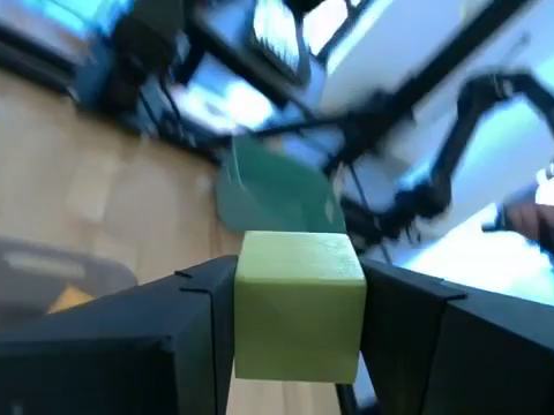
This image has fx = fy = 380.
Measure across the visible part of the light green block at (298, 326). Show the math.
Actual size ≈ 4.2 cm
Endpoints: (296, 381), (302, 233)
Apparent size = √((302 − 296)² + (381 − 233)²) = 148 px
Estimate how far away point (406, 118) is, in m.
0.618
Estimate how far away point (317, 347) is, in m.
0.097
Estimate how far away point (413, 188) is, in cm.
77.9
